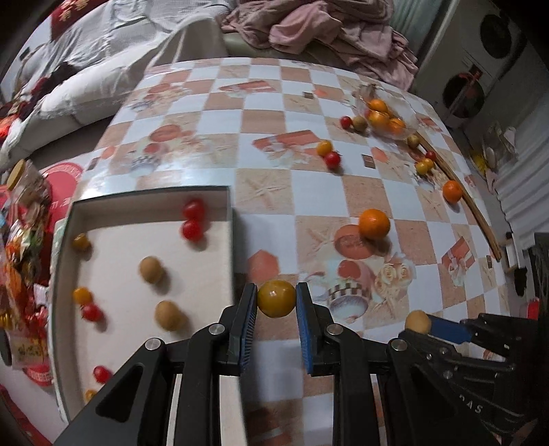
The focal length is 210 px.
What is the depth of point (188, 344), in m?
0.073
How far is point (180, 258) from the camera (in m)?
0.192
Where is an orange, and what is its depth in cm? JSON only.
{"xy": [373, 223], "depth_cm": 20.3}
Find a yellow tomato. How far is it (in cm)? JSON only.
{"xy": [276, 297], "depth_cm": 11.1}
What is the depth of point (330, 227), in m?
0.228
